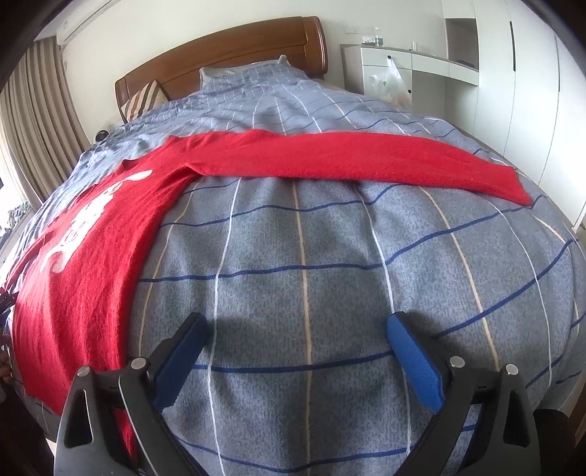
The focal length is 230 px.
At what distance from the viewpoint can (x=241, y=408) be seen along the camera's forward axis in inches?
3.13

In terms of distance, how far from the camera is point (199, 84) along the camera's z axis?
121.9 cm

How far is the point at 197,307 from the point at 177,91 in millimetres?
1930

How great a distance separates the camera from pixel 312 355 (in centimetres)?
9.0

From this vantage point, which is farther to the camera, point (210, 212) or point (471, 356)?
point (210, 212)

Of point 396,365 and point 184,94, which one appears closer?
point 396,365

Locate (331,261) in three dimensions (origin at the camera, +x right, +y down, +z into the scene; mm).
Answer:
(19, 5, 120)

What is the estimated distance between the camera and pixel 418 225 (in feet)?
0.39

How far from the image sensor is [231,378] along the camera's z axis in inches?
3.40

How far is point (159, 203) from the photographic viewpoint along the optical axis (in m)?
0.17

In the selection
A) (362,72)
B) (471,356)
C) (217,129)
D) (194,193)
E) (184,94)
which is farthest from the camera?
(184,94)

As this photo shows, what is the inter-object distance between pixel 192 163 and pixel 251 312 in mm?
191

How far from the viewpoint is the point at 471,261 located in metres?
0.09

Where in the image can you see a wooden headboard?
(227,51)

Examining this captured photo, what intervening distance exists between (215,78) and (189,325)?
1.65 metres

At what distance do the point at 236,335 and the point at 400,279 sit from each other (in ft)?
0.28

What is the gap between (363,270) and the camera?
0.377 feet

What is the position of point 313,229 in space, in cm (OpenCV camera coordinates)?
(1.0, -1.4, 13.8)
